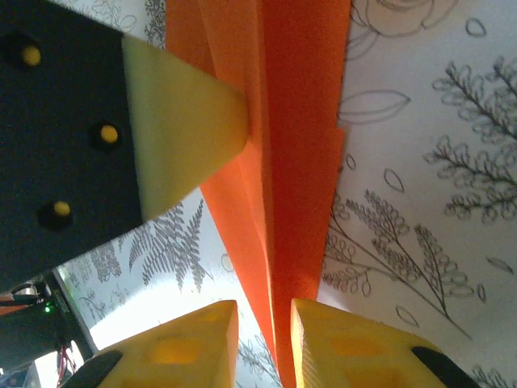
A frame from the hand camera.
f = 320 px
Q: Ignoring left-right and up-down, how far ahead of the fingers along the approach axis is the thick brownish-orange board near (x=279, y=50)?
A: 3.4 cm
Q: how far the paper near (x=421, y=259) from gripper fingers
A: 4.6 cm
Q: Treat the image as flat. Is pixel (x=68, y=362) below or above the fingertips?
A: Below
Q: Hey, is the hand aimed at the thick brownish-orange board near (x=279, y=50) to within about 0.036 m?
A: No
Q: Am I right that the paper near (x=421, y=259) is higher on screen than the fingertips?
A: Yes
